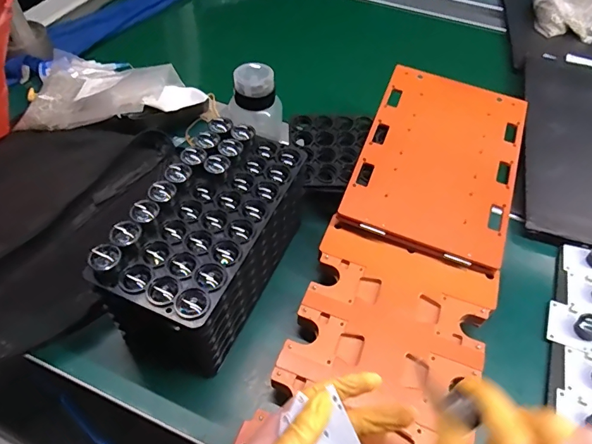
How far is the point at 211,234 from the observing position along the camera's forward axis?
33.8 cm

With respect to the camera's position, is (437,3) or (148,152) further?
(437,3)

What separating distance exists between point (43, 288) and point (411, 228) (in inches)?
14.16

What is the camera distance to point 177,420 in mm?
354

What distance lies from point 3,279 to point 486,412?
0.41 meters

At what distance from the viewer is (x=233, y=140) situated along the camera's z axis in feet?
1.25

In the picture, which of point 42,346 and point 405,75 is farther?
point 405,75

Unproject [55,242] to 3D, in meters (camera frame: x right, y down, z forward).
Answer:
(-0.238, 0.020, 0.422)

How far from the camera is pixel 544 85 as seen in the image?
617 mm

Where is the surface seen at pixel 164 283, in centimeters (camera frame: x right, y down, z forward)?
(-9.6, 4.5, 31.1)

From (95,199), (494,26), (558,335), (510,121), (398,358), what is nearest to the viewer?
(398,358)

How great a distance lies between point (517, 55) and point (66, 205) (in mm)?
683

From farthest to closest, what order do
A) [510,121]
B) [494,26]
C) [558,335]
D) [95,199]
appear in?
[494,26] > [510,121] > [95,199] > [558,335]

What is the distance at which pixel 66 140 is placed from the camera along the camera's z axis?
482 millimetres

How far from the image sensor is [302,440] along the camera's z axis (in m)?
0.24

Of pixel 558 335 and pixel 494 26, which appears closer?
pixel 558 335

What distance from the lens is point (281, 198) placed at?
36.7 cm

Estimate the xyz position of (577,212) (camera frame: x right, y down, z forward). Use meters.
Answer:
(0.324, -0.011, 0.491)

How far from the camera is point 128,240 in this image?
0.32 metres

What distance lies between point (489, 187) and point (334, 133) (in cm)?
17.3

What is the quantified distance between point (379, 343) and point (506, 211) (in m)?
0.19

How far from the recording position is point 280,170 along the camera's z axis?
1.261 feet

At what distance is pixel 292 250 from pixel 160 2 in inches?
22.66
